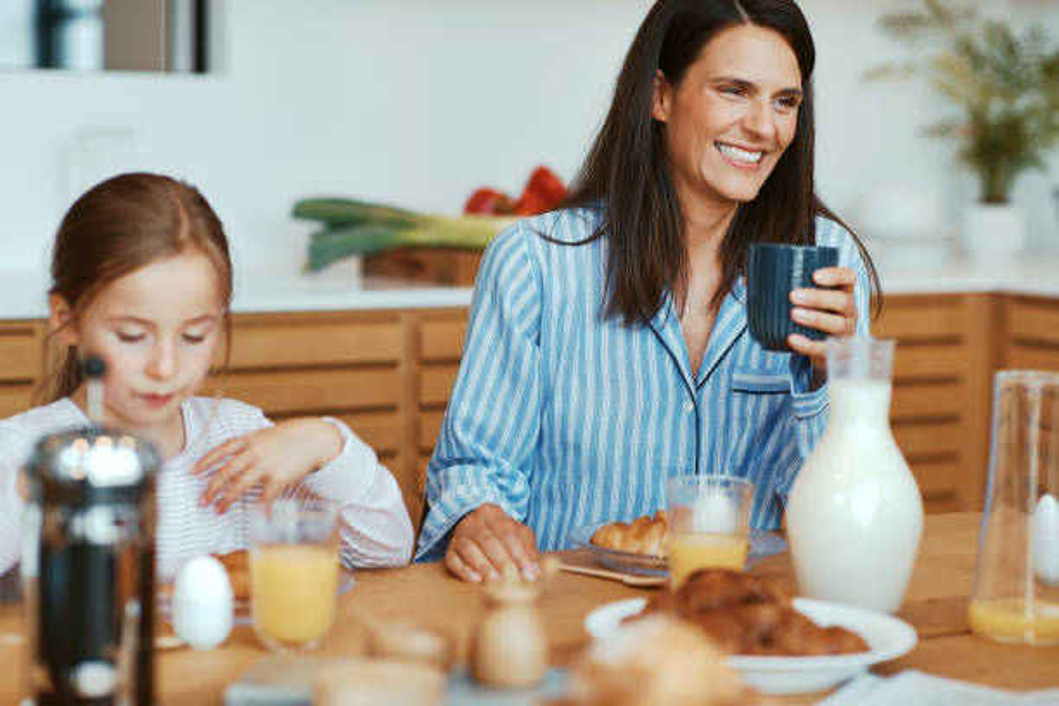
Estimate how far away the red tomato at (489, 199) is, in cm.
360.7
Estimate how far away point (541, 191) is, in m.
3.520
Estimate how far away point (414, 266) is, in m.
3.447
